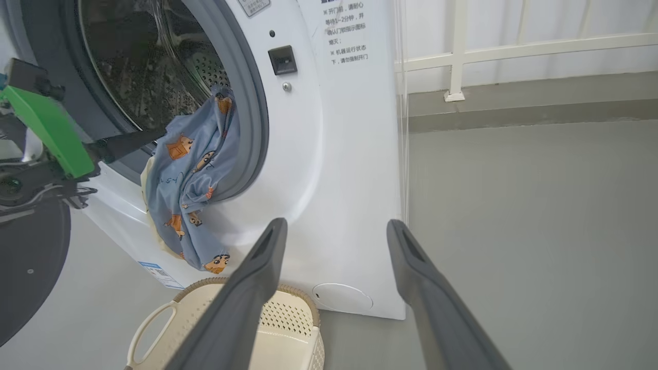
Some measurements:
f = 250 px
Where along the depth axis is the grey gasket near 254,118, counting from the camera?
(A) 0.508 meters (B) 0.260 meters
B
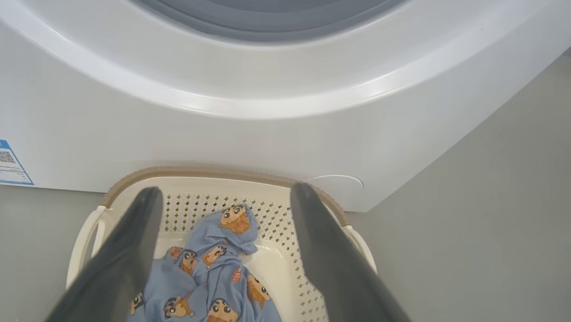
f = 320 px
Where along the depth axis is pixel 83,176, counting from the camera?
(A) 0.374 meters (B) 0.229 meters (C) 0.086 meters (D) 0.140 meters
A
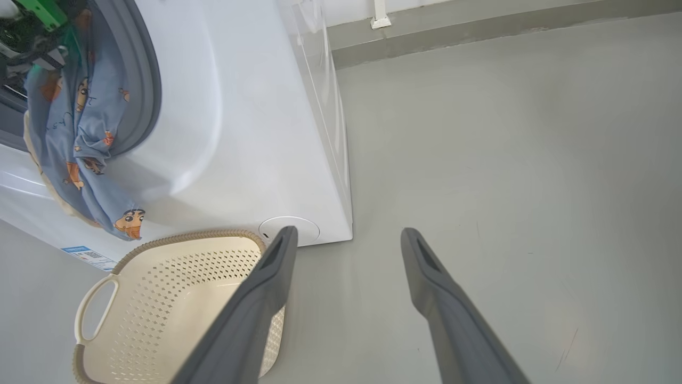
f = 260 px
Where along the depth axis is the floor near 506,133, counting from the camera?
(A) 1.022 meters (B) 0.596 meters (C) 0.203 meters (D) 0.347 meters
B
